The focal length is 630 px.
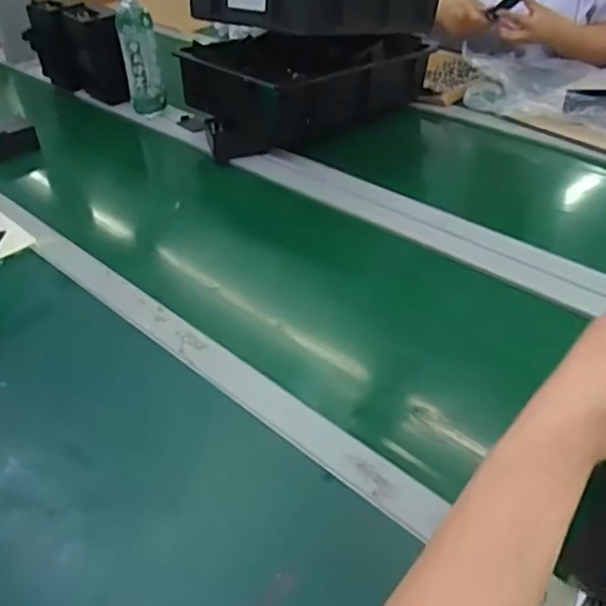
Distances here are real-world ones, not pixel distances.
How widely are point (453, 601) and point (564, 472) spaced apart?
0.317 ft

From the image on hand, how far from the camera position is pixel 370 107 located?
1.07 meters

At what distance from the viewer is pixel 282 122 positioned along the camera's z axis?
1.02 m

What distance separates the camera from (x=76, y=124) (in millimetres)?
1472

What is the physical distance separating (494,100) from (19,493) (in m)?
1.00

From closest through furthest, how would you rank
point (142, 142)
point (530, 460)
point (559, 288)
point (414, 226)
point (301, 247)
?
point (530, 460) < point (559, 288) < point (414, 226) < point (301, 247) < point (142, 142)

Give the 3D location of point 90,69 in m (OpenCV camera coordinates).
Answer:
(-0.422, -0.464, 1.252)

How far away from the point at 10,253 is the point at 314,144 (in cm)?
50.1

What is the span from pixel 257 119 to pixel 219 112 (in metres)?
0.08

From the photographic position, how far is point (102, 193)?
1.56 meters

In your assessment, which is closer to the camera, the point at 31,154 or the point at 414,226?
the point at 414,226

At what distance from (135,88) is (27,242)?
1.553ft

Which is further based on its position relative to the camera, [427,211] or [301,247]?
[301,247]

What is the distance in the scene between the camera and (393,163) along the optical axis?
4.003 feet

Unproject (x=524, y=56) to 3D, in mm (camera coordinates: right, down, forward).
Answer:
(496, -554, 1414)

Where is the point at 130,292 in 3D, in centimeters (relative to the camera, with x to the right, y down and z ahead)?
(-21.0, -1.3, 76.4)

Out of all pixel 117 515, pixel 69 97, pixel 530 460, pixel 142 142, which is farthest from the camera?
pixel 69 97

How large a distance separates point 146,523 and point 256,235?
29.47 inches

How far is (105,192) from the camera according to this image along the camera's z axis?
1534mm

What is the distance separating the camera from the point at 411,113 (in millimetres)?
1198

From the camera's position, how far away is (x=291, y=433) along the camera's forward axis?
0.56 m

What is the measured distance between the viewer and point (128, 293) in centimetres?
75.9

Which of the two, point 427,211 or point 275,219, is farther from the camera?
point 275,219
